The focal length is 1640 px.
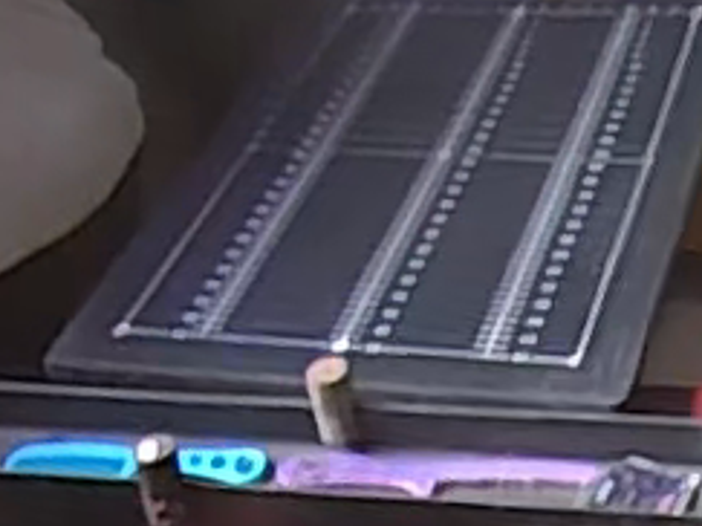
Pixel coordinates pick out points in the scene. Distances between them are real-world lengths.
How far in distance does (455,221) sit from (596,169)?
0.124m

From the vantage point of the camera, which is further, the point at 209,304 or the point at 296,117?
the point at 296,117

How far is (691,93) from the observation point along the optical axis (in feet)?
4.366

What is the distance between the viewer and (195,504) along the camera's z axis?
95.0 cm

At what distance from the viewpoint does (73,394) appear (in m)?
1.120

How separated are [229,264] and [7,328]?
0.388 meters

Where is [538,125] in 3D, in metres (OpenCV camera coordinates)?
(0.151, -0.110, 1.316)

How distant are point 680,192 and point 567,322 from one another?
0.612ft

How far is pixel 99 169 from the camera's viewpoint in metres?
1.536

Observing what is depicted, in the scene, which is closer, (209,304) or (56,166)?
(209,304)

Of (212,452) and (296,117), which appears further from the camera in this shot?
(296,117)

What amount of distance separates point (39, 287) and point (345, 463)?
61.8 cm

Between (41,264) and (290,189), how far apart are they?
1.139 feet

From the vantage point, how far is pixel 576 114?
4.352 ft

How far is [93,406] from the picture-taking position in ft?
3.654

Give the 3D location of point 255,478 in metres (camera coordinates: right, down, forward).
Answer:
(-0.058, 0.131, 0.994)

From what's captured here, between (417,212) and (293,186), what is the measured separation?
0.113 meters

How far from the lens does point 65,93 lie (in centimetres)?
147.6

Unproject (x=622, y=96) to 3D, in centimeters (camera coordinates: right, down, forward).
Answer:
(22.3, -13.6, 133.9)

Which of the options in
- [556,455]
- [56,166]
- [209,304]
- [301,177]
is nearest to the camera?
[556,455]

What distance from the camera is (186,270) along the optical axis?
120.1 centimetres

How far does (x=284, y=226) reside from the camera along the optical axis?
48.93 inches

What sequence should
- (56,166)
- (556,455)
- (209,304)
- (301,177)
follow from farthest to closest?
(56,166) → (301,177) → (209,304) → (556,455)
